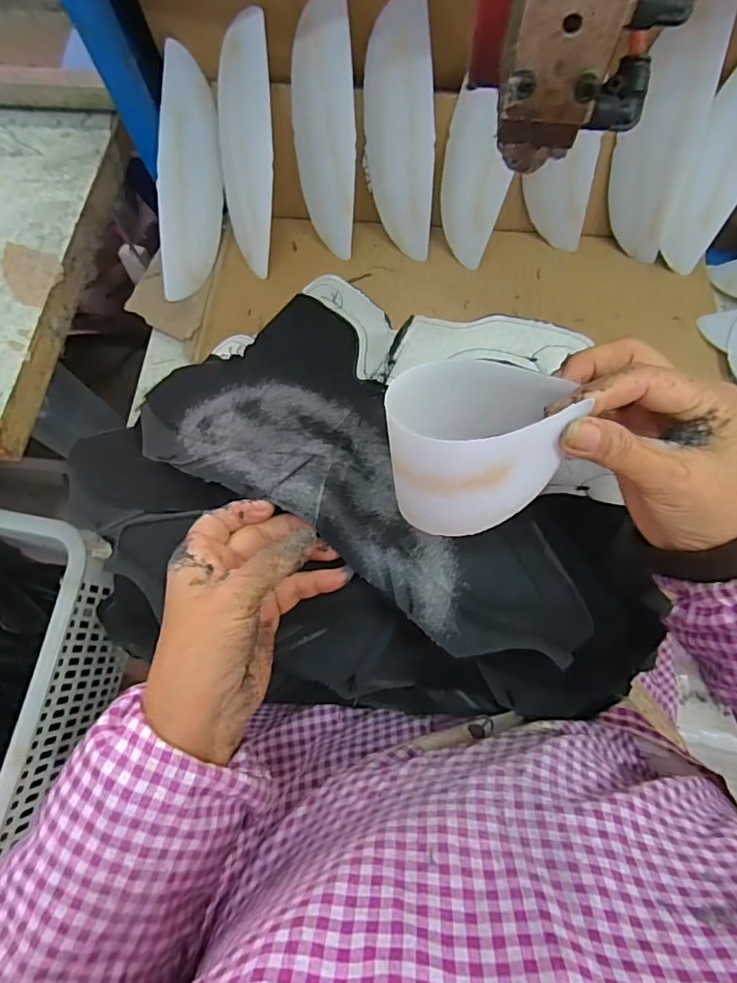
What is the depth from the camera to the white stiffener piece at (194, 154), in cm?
53.2
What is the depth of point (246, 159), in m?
0.515
